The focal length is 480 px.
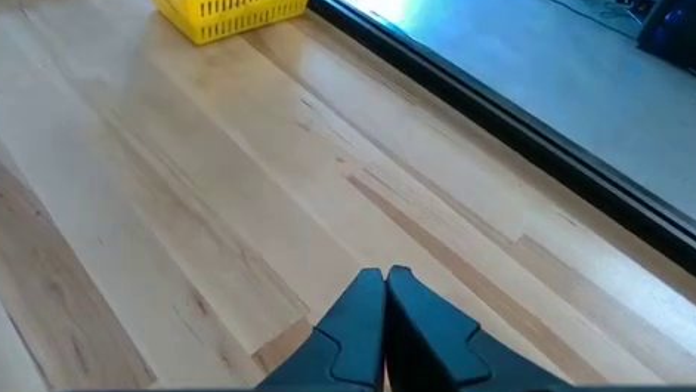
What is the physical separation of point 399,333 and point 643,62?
278.0cm

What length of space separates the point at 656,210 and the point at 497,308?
15.8 centimetres

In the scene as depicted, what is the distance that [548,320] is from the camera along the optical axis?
30.0 centimetres

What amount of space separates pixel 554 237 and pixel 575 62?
223.7 centimetres

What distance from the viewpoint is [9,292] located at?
0.865 feet

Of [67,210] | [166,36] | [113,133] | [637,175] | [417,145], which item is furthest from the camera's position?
[637,175]

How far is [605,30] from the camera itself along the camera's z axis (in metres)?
2.543

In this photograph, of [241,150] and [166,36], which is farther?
[166,36]

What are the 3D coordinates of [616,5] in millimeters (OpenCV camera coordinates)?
(1548, -1098, 2780)

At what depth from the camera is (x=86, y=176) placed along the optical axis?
1.071ft

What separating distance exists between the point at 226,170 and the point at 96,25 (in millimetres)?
230

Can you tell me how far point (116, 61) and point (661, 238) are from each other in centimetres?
46.2

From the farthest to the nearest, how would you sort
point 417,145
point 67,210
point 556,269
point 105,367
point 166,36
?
point 166,36 → point 417,145 → point 556,269 → point 67,210 → point 105,367

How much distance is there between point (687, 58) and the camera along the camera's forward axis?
2347mm

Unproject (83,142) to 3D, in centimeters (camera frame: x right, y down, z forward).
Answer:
(-19.3, -3.9, 34.7)

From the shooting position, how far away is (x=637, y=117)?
6.686ft

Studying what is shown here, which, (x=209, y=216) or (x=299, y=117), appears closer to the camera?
(x=209, y=216)

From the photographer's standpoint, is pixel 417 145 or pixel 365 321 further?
pixel 417 145

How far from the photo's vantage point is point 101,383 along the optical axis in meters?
0.238

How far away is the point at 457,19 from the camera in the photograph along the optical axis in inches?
95.06

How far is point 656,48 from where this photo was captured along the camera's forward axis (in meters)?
2.427

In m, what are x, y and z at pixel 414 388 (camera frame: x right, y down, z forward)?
(0.011, 0.031, 0.076)

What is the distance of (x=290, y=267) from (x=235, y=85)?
0.191 m
